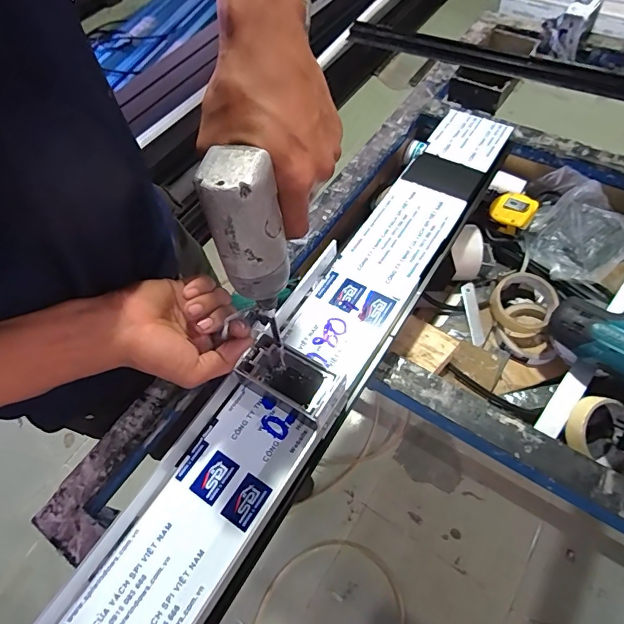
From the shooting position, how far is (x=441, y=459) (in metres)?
1.214

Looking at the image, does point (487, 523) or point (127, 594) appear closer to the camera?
point (127, 594)

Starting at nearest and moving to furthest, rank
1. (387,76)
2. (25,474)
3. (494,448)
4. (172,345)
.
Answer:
(172,345) → (494,448) → (25,474) → (387,76)

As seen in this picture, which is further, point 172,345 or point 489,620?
point 489,620

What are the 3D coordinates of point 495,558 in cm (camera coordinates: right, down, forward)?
(46.0, 61.8, 108.9)

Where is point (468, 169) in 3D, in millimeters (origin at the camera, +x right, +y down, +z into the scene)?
(224, -204, 622)

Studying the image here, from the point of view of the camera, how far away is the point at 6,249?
26.9 cm

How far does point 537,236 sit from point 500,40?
506 mm

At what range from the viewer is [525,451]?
465 millimetres

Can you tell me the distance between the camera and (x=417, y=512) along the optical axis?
3.766ft

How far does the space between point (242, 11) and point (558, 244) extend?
0.606 metres

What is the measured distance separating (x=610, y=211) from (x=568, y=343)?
0.270m

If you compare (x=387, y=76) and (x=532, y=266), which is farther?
(x=387, y=76)

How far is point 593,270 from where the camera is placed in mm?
667

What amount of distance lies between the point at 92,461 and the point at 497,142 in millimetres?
686

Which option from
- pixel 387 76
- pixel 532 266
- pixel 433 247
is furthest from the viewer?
pixel 387 76

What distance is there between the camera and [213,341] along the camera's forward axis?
427 millimetres

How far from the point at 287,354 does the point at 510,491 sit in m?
1.009

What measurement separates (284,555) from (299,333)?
0.853 meters

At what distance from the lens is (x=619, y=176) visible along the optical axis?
67.3 cm

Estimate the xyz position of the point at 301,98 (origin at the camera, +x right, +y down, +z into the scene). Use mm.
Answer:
(-7, -135, 274)

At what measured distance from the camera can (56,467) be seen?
1.274 metres

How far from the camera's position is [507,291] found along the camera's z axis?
2.173 feet
